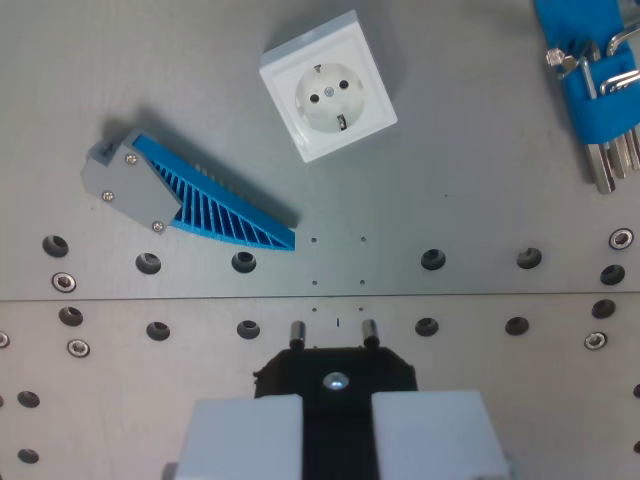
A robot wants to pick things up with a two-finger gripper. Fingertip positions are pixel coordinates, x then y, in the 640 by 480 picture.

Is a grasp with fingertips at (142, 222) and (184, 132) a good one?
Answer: Yes

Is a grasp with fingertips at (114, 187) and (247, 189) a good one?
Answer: No

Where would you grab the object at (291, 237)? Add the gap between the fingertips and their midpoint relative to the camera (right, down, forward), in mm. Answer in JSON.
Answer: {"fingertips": [[172, 233], [219, 166]], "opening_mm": 62, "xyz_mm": [-87, -30, 413]}

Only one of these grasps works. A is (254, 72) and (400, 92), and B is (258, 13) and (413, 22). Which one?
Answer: A

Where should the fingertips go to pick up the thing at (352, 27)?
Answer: [[268, 113], [392, 54]]

